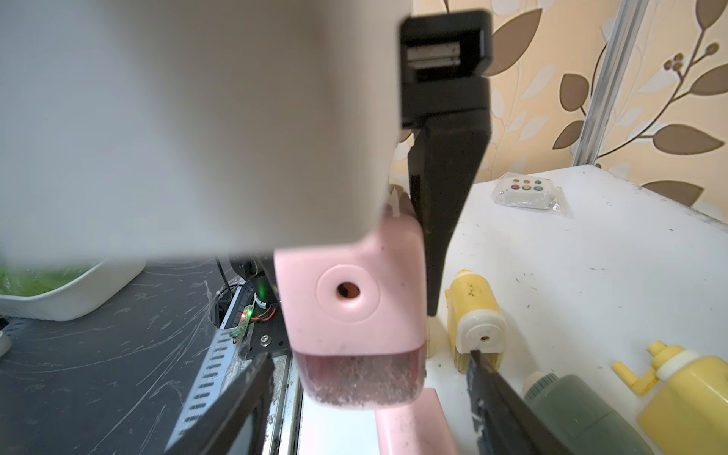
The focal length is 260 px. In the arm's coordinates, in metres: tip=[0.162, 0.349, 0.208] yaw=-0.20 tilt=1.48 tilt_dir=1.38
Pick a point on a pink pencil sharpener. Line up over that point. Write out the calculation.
Pink pencil sharpener: at (352, 291)
Where the gripper would land: (372, 368)
Gap right in the image ≈ -0.004 m
Gap up in the image ≈ 0.010 m
Image right, in the arm's axes = (cos(yaw), sin(yaw)) = (cos(-0.20), sin(-0.20)) = (0.980, -0.199)
Image up, in the arm's axes = (-sin(yaw), cos(yaw)) = (0.199, 0.980)
Move = gap right · image right + gap up · image up = -0.004 · (0.980, -0.199) + 0.010 · (0.199, 0.980) = (-0.002, 0.011) m
Goal = tip + move = (0.162, 0.349) + (-0.002, 0.011) = (0.160, 0.360) m
Length of the move = √((-0.002)² + 0.011²) = 0.011 m
Lined up already (within 0.02 m)? 0.011 < 0.02, so yes
